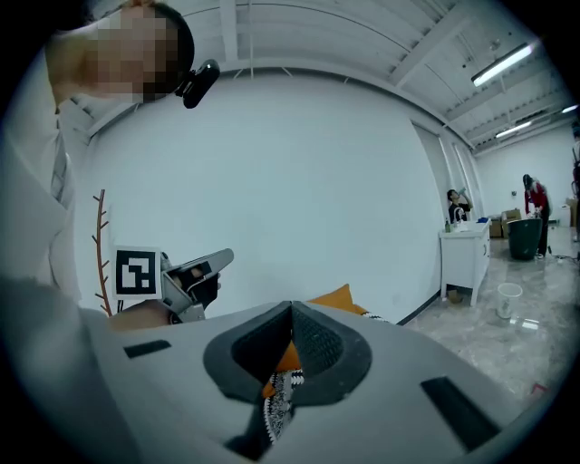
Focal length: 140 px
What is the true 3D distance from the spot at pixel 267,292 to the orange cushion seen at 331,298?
Roughly 387 mm
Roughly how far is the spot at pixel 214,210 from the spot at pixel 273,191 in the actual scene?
Roughly 391 mm
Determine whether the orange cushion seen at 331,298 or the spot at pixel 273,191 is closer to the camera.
The orange cushion seen at 331,298
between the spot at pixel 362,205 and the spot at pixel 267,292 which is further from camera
The spot at pixel 362,205
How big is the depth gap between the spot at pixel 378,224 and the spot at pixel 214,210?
Roughly 195 mm
